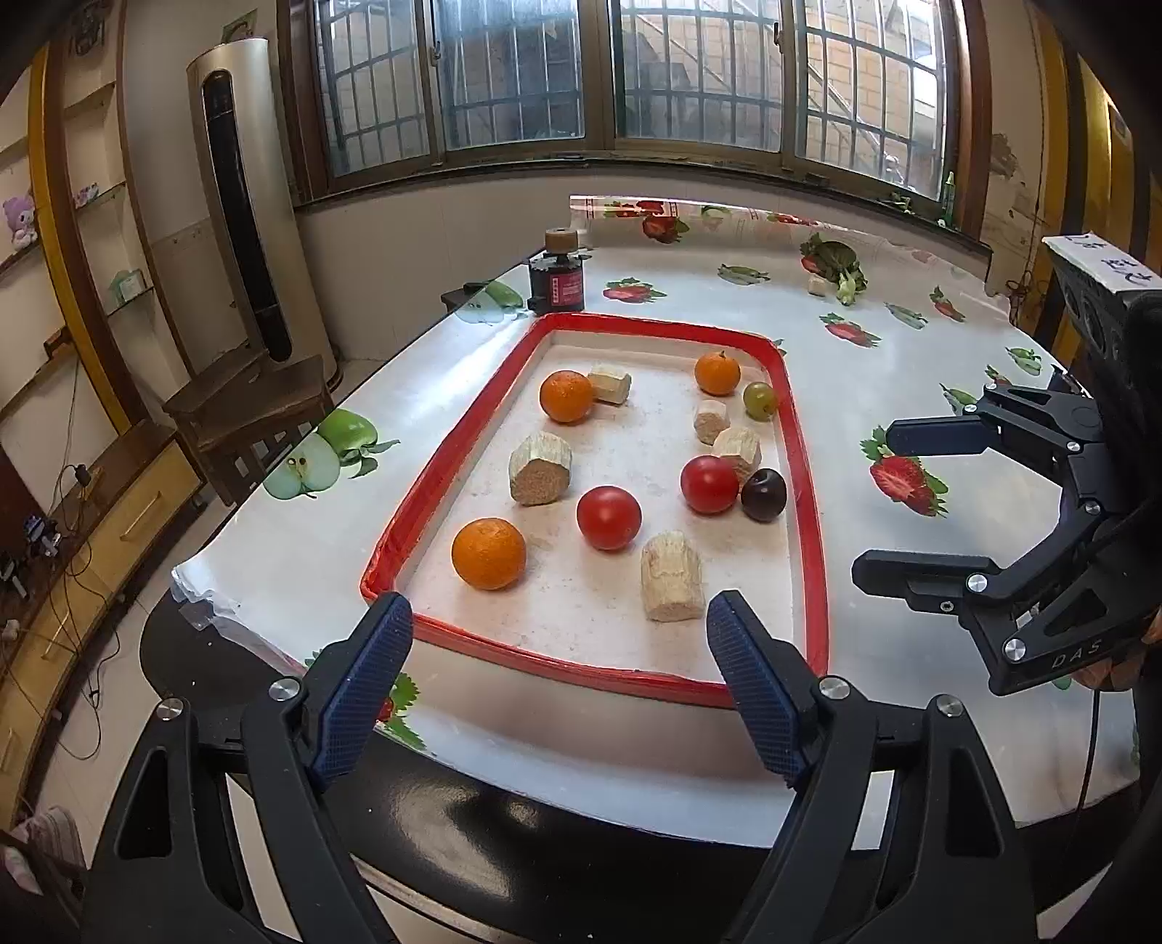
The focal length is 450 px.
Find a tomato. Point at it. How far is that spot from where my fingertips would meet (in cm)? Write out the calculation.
Where the fingertips would meet: pixel (557, 593), depth ≈ 13.1 cm
Tomato: pixel (608, 518), depth ≈ 21.1 cm
Forward = object depth - fingertip depth = 21.1 - 13.1 = 8.0 cm
Right of the fingertips ≈ 2.4 cm
Down from the fingertips ≈ -1.5 cm
Straight-line distance = √(forward² + right² + down²) = √(8.0² + 2.4² + (-1.5)²) = 8.5 cm
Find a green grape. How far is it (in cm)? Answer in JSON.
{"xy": [760, 400], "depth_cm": 29.1}
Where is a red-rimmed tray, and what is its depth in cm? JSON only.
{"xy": [799, 509], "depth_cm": 21.9}
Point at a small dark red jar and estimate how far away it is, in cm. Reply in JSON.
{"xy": [556, 280], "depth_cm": 42.7}
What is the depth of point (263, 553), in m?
0.223
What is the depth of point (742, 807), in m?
0.127
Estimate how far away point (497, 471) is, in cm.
27.5
